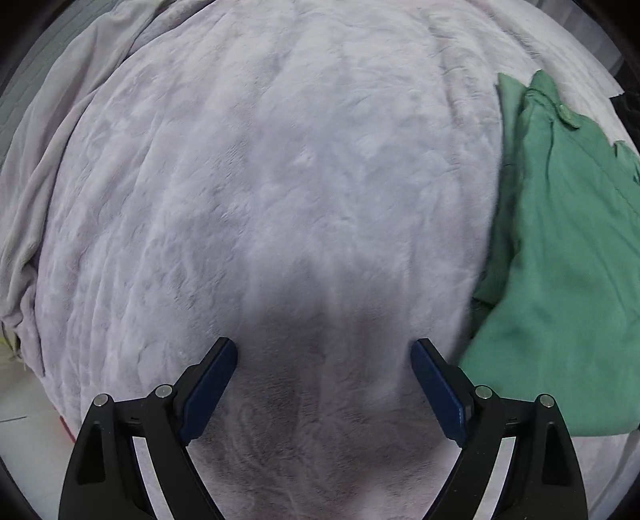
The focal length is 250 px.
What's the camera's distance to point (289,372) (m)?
0.107 m
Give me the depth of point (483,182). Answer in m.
0.118 m
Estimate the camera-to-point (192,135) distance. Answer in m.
0.128 m
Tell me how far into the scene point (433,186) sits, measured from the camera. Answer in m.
0.119 m
